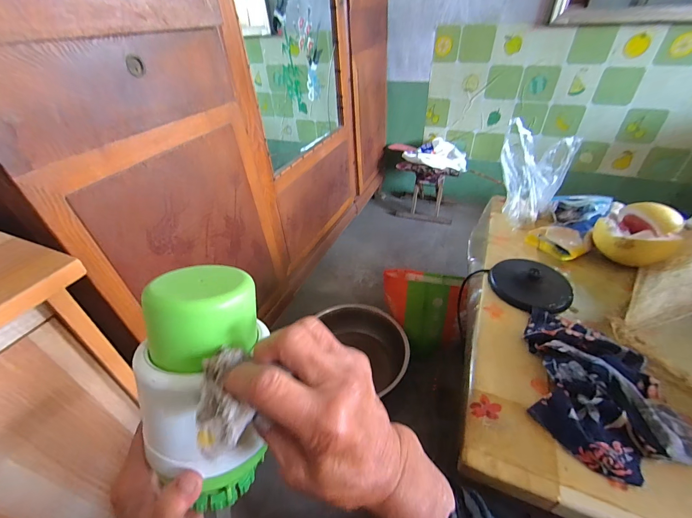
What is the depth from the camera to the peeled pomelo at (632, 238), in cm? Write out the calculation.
Edge pixels: (591, 237), (683, 237)
Physical span across the line of sight ≈ 19.4 cm
Apparent span = 683 - 591 = 92 px
Focal length ≈ 310 px
Depth = focal length * physical span / apparent span = 310 * 19.4 / 92 = 65.4 cm
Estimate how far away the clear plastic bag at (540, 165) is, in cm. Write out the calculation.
Edge pixels: (543, 138), (514, 226)
Physical span across the line of sight ≈ 22.8 cm
Apparent span = sqrt((543 - 514)^2 + (226 - 138)^2) = 93 px
Depth = focal length * physical span / apparent span = 310 * 22.8 / 93 = 76.0 cm
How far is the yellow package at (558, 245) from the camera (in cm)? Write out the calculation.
Edge pixels: (527, 233), (589, 251)
Physical span across the line of sight ≈ 15.1 cm
Apparent span = sqrt((589 - 527)^2 + (251 - 233)^2) = 65 px
Depth = focal length * physical span / apparent span = 310 * 15.1 / 65 = 72.0 cm
